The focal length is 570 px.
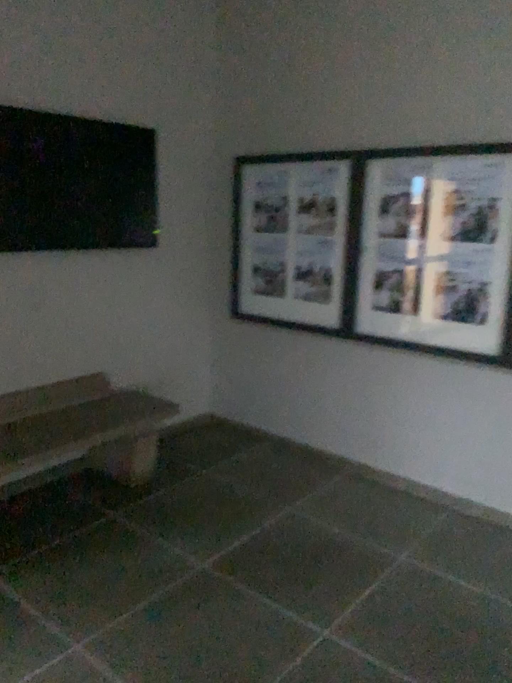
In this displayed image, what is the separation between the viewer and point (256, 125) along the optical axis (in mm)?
3881

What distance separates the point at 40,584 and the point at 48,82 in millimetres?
2516

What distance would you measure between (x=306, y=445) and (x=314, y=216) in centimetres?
157

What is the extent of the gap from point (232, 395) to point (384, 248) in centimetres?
169

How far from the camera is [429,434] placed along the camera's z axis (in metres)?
3.39

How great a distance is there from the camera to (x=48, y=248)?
3.19 m

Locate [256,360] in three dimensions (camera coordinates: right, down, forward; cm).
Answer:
(1, 19, 420)

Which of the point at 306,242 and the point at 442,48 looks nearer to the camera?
the point at 442,48

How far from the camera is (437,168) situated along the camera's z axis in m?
3.13

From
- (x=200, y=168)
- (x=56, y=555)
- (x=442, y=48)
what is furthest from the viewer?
(x=200, y=168)

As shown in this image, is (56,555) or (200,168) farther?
(200,168)

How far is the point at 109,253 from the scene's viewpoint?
3.56 m

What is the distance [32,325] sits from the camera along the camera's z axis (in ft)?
10.6

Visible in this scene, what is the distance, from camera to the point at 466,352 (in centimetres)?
316

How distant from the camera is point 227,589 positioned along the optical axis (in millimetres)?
2529

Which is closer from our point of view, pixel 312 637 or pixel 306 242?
pixel 312 637

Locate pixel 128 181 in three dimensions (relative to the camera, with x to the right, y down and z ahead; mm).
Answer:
(-773, -929, 3498)

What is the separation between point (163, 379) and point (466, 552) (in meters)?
2.25

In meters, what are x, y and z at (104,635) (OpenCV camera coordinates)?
(-0.59, 1.17, 2.24)

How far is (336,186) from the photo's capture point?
3.55 metres

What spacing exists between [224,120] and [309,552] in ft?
9.50

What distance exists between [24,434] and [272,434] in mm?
1785

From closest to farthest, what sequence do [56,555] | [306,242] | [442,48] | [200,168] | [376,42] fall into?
[56,555] → [442,48] → [376,42] → [306,242] → [200,168]
